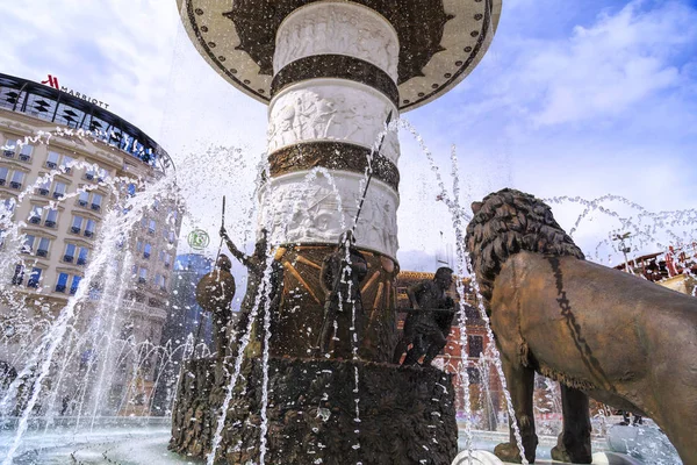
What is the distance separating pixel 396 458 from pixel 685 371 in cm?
418

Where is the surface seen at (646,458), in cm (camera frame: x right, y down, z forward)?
(278, 211, 441)

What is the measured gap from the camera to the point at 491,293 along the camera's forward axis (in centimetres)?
357

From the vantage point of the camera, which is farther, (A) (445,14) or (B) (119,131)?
(B) (119,131)

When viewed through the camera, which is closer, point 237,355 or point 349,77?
point 237,355

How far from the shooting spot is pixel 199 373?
653 centimetres

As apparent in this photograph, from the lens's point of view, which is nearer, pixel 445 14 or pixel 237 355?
pixel 237 355

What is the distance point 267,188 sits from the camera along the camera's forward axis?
876 centimetres

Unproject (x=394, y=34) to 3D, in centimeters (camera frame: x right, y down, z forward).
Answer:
(98, -423, 1010)

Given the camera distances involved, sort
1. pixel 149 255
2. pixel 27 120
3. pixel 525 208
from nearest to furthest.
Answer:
pixel 525 208
pixel 27 120
pixel 149 255

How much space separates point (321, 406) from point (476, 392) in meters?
26.6

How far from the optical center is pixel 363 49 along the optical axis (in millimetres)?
9242

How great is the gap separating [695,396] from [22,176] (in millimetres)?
48848

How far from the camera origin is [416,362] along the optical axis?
6.89m

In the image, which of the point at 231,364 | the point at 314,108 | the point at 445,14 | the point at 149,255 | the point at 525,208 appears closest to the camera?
the point at 525,208

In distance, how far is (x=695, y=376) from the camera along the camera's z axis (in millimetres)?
2135

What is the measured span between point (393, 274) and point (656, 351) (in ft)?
20.3

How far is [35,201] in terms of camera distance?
40.3 meters

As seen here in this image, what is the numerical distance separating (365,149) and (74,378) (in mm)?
35939

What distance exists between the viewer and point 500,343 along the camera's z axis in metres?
3.38

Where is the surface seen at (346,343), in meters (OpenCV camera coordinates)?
(-0.02, 1.59, 6.77)

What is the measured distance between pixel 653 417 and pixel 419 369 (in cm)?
400

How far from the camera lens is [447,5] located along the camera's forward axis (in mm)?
10383
